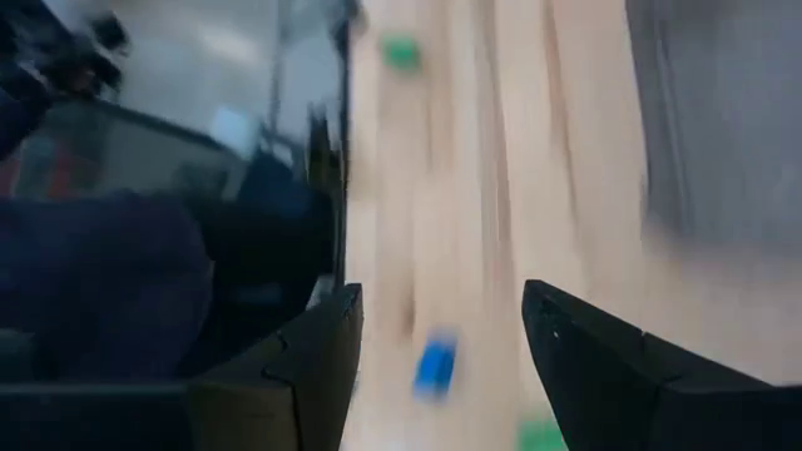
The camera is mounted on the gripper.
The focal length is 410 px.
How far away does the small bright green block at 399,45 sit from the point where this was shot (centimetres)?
Approx. 39.1 centimeters

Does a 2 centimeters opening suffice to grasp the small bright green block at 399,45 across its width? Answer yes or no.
No

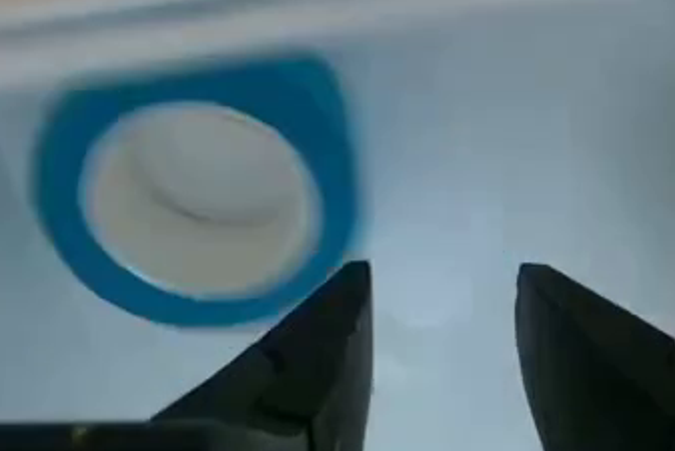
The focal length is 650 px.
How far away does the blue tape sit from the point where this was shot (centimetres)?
Approx. 14.0 centimeters

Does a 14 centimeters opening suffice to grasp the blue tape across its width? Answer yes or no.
Yes

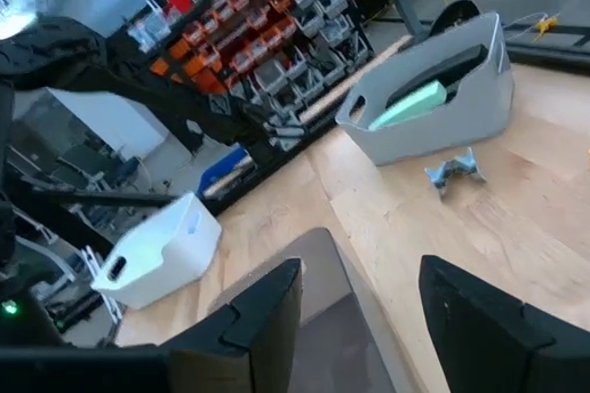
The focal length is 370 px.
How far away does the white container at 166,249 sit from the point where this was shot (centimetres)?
Approx. 54.0 centimeters

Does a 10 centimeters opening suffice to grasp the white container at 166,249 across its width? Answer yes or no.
No

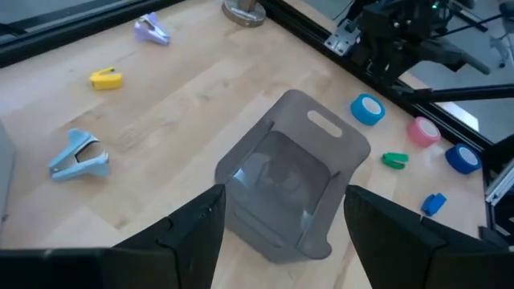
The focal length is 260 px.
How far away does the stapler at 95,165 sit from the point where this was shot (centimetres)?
Approx. 27.3 centimeters

